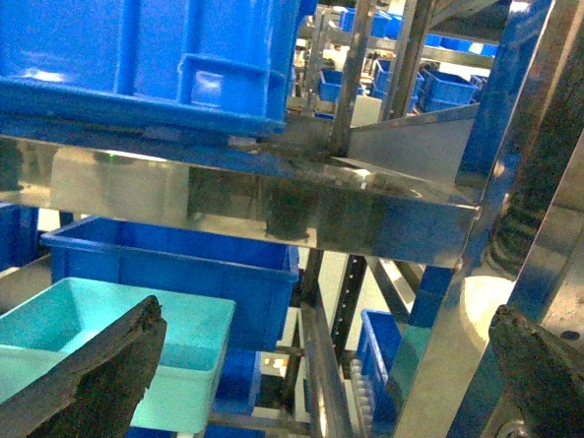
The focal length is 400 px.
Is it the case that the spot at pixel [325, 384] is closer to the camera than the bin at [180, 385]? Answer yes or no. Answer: no
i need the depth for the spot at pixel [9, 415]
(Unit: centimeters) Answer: 6.2
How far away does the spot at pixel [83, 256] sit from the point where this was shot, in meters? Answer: 0.722
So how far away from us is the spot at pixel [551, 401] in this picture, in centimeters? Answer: 7.9
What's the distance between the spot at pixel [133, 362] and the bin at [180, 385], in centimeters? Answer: 47.2
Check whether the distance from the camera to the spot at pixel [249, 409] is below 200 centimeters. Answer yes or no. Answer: yes
